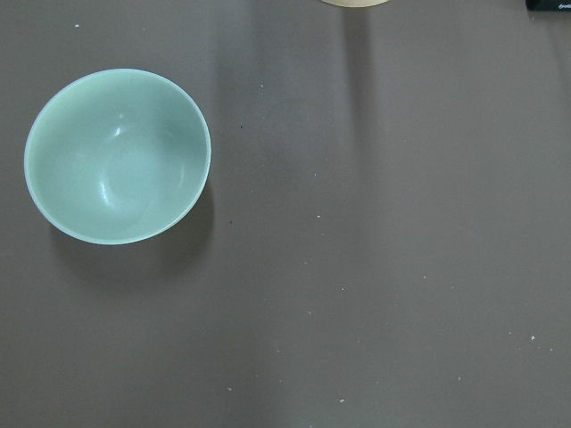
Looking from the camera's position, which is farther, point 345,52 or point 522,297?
point 345,52

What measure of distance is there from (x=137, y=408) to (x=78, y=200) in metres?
0.171

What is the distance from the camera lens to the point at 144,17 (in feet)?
1.275

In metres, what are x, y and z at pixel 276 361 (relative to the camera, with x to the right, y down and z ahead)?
(-0.008, 0.119, 0.330)

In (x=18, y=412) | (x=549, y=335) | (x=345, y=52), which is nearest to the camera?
(x=18, y=412)

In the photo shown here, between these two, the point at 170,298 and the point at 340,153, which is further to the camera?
the point at 340,153

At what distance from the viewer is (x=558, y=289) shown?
0.350 meters

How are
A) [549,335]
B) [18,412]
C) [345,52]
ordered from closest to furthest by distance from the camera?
[18,412], [549,335], [345,52]

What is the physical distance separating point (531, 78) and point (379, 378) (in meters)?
0.310

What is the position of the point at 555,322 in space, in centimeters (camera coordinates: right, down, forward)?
(22.5, 9.2, 34.5)

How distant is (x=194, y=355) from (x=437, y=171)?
0.852 feet

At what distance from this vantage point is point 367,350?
335 mm

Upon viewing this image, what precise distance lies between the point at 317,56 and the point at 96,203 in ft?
0.775

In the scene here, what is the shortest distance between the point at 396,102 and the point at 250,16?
0.161 meters

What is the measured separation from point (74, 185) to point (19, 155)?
0.071 meters

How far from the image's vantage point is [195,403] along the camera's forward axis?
12.66 inches

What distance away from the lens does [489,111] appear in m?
0.381

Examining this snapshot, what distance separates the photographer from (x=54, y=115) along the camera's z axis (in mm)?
315

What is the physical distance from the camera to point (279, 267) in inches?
13.61

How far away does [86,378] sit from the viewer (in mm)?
322

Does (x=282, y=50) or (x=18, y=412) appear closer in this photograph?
(x=18, y=412)

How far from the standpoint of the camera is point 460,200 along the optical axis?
1.191ft

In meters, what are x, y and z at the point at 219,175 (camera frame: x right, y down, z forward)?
(-0.058, -0.033, 0.361)
